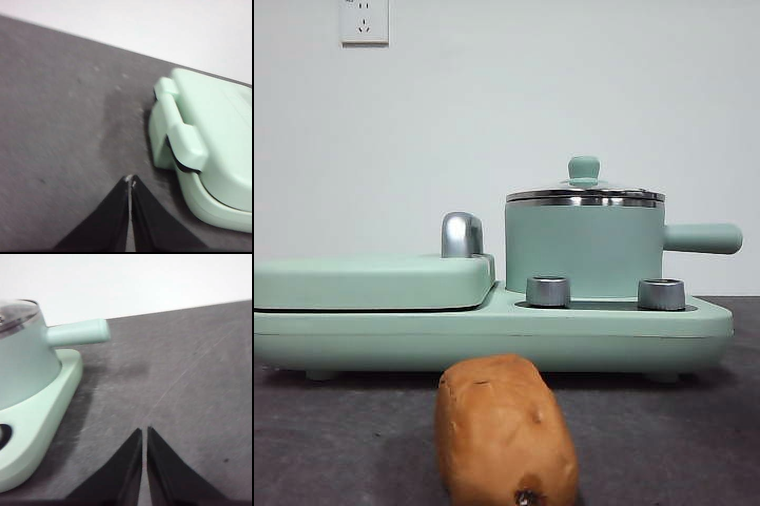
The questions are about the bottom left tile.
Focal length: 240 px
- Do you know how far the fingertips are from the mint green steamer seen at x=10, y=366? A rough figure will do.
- About 22cm
